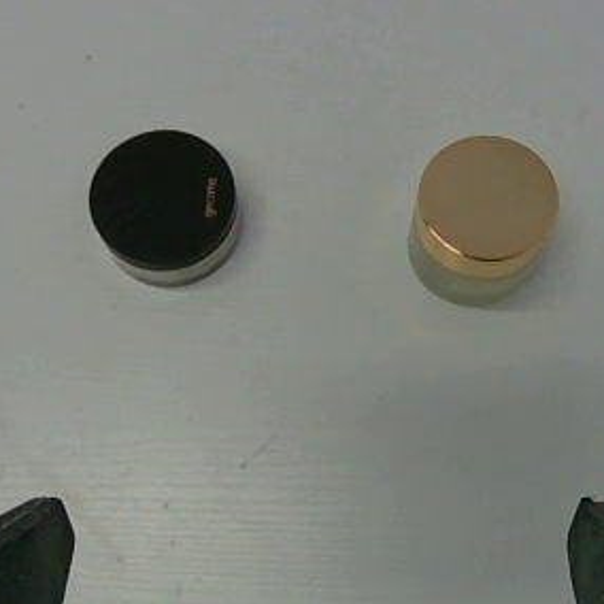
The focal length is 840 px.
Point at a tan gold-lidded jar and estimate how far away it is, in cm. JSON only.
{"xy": [483, 222], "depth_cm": 32.1}
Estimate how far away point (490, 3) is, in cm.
40.0
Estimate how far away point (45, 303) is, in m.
0.364
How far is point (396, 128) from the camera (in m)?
0.383
